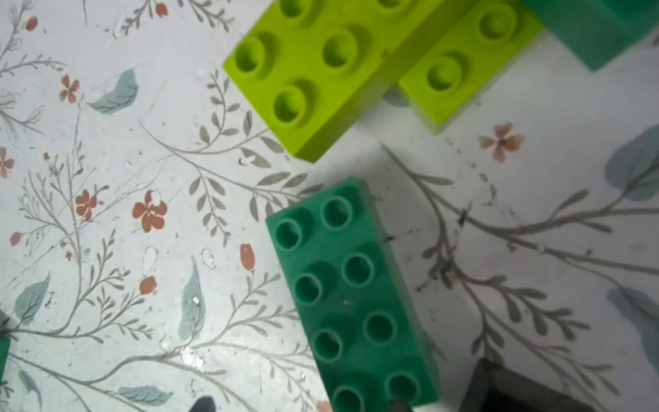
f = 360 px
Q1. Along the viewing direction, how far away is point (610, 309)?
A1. 10.8 cm.

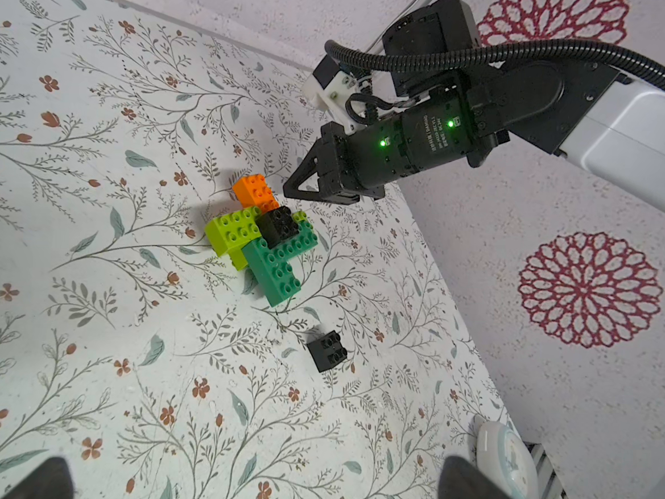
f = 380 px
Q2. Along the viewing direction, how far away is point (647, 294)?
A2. 65.8 cm.

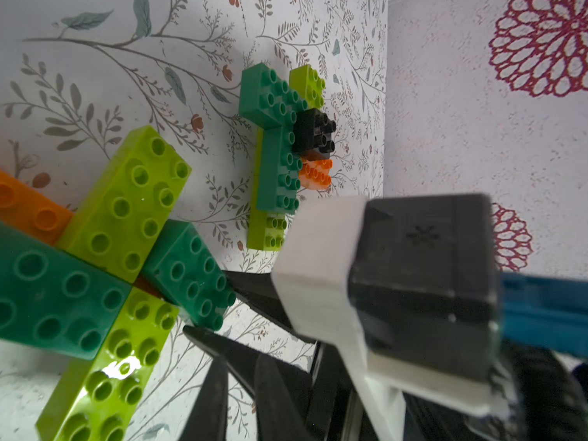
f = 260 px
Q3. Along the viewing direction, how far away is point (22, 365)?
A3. 9.7 cm.

